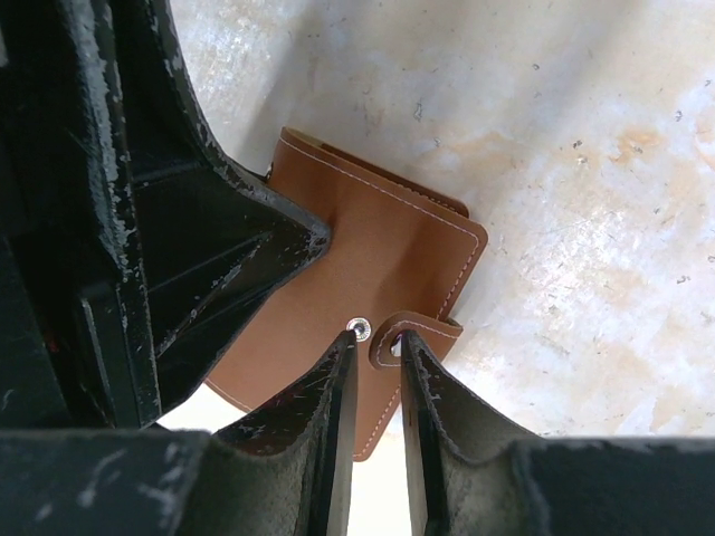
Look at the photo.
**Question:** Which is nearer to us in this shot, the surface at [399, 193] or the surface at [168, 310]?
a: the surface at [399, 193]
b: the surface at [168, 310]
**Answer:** b

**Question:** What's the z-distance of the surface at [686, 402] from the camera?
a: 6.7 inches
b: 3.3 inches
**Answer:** a

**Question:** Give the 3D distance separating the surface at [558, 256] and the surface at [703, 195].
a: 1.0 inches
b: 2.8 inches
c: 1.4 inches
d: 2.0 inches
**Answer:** d

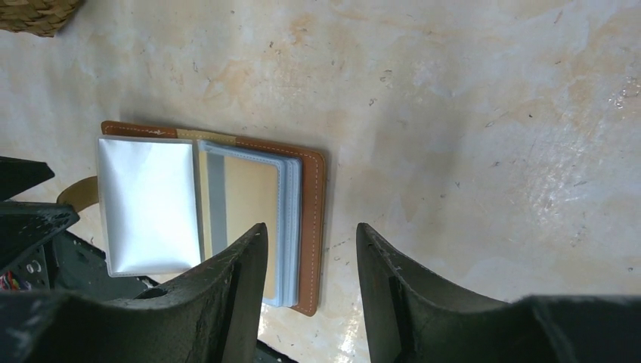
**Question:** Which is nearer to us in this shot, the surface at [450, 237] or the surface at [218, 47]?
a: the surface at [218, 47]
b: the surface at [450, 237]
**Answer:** b

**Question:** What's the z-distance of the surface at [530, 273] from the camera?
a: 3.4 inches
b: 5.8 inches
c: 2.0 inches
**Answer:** b

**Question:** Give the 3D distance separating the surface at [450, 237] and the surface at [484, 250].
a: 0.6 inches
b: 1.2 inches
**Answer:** a

